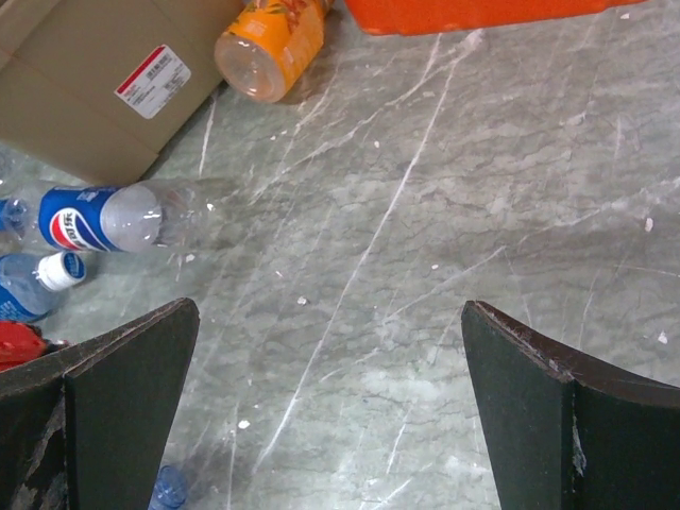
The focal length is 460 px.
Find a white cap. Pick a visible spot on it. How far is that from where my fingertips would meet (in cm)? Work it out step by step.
Where the fingertips would meet: at (329, 311), depth ≈ 14.9 cm
White cap: at (62, 266), depth ≈ 38.8 cm
Forward = object depth - fingertip depth = 38.8 - 14.9 = 23.9 cm
Right of the fingertips ≈ -23.6 cm
Down from the fingertips ≈ -0.8 cm
Distance = sqrt(forward^2 + right^2 + down^2) = sqrt(23.9^2 + (-23.6)^2 + (-0.8)^2) = 33.6 cm
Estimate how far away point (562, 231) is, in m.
0.289
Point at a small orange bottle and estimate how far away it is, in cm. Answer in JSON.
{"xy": [268, 47], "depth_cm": 33.2}
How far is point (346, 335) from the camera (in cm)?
31.6
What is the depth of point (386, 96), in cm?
36.3
